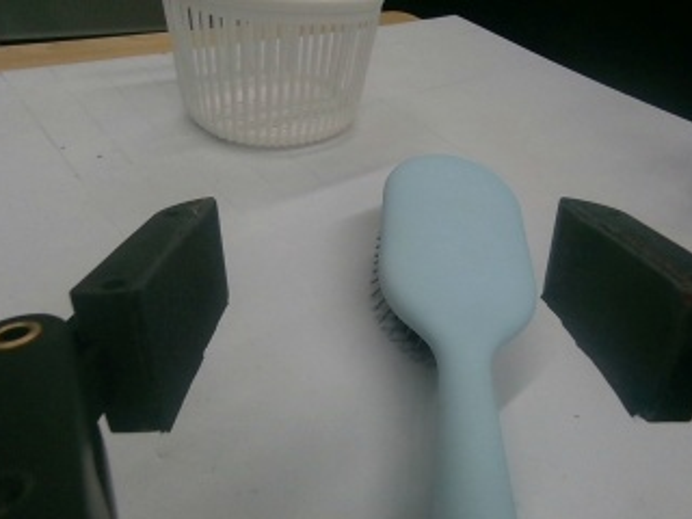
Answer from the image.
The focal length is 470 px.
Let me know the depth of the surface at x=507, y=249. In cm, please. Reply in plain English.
It's 21.2 cm away.

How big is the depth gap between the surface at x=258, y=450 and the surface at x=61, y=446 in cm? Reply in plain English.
Looks like 11.8 cm.

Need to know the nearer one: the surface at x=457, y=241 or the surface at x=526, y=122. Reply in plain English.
The surface at x=457, y=241 is closest.

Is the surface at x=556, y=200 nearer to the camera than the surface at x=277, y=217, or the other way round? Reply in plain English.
Closer: the surface at x=277, y=217

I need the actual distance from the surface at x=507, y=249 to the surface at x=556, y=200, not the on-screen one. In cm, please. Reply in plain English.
~14.1 cm

